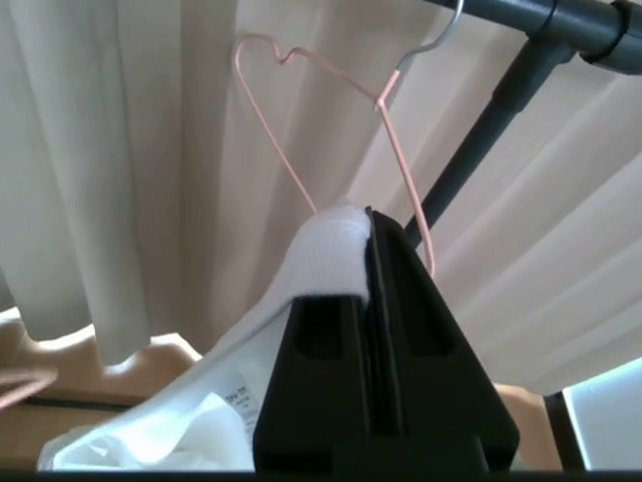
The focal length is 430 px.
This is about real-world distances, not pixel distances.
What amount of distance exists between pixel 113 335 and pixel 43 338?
27.7cm

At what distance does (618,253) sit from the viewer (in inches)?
32.91

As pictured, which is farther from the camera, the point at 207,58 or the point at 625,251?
the point at 625,251

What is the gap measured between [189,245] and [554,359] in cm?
110.4

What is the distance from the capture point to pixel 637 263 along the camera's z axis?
2.825 ft

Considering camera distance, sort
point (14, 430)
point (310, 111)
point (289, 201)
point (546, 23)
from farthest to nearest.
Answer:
point (14, 430)
point (289, 201)
point (310, 111)
point (546, 23)

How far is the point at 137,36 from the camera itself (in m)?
0.534

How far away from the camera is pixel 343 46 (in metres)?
0.535

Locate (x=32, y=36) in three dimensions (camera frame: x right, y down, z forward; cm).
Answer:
(-28.7, -20.4, 42.9)

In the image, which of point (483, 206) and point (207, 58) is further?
point (483, 206)

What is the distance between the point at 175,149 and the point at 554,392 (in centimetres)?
147.0

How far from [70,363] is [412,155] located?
41.77 inches

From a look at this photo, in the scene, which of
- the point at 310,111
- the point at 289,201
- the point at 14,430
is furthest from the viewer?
the point at 14,430

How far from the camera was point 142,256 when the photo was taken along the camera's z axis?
0.887m

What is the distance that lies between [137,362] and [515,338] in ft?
3.457

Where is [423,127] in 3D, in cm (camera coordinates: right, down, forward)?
(15.6, -17.3, 65.8)

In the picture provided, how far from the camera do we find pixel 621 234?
783 mm

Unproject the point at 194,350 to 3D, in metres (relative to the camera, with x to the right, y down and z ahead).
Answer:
(-0.359, 0.310, 1.235)

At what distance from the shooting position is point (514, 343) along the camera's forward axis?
1.196m

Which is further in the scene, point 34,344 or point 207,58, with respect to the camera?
point 34,344

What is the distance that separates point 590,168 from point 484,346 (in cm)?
69.1

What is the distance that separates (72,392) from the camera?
113.2 cm

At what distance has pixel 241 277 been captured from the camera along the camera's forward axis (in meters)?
0.978
